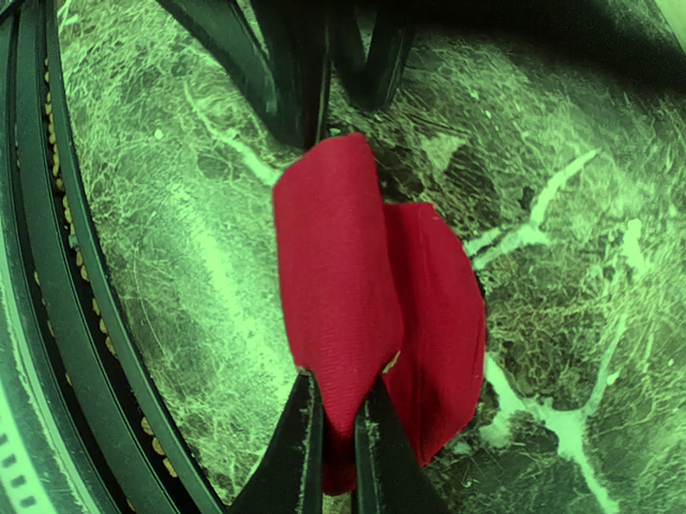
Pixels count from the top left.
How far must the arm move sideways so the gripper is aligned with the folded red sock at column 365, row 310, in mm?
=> right 6 mm
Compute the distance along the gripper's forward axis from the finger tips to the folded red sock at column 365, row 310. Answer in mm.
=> 7 mm
